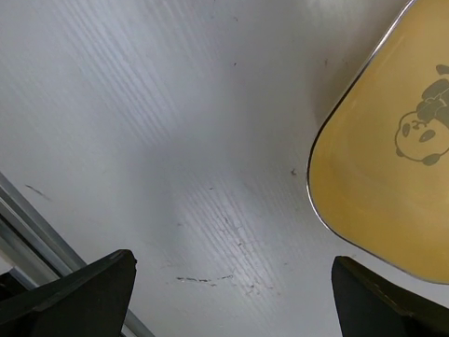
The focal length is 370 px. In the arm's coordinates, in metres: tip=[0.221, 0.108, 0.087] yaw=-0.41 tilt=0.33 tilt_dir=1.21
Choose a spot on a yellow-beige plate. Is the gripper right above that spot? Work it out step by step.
Yellow-beige plate: at (427, 164)
Where the gripper would land: (238, 177)
Gap right in the image: about 0.106 m
Gap up in the image: about 0.012 m
Image right, in the arm's axes = (cos(yaw), sin(yaw)) = (cos(-0.41), sin(-0.41)) = (0.917, -0.399)
Image up, in the arm's axes = (-sin(yaw), cos(yaw)) = (0.399, 0.917)
Move = gap right * image right + gap up * image up = 0.106 * (0.917, -0.399) + 0.012 * (0.399, 0.917) = (0.102, -0.031) m
Goal = tip + move = (0.221, 0.108) + (0.102, -0.031) = (0.323, 0.077) m
Distance to move = sqrt(0.102^2 + (-0.031)^2) = 0.107 m
Lined up (within 0.02 m)? 0.107 >= 0.02, so no
